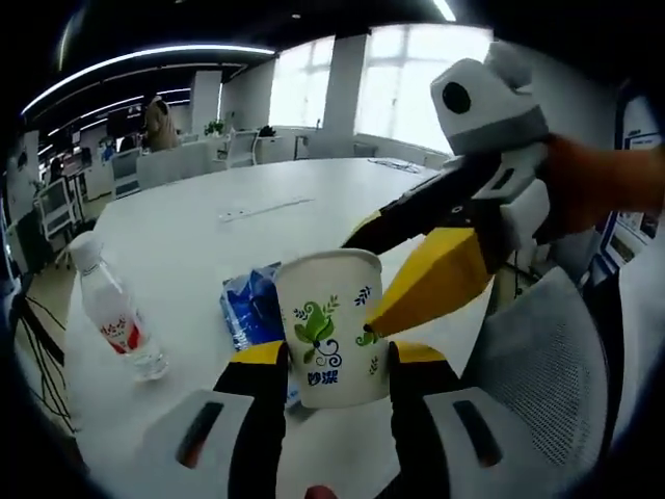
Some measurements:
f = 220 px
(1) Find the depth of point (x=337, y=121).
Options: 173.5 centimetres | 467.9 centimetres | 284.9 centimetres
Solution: 284.9 centimetres
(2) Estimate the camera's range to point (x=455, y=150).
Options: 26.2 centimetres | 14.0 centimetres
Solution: 14.0 centimetres
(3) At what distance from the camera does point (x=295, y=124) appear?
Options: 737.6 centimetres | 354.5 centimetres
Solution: 354.5 centimetres
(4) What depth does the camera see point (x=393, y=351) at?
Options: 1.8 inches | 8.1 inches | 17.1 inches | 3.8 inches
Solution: 3.8 inches
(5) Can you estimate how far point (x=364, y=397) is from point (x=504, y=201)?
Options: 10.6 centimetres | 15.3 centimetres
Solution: 10.6 centimetres
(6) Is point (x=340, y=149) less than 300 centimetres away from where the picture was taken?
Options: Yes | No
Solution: Yes
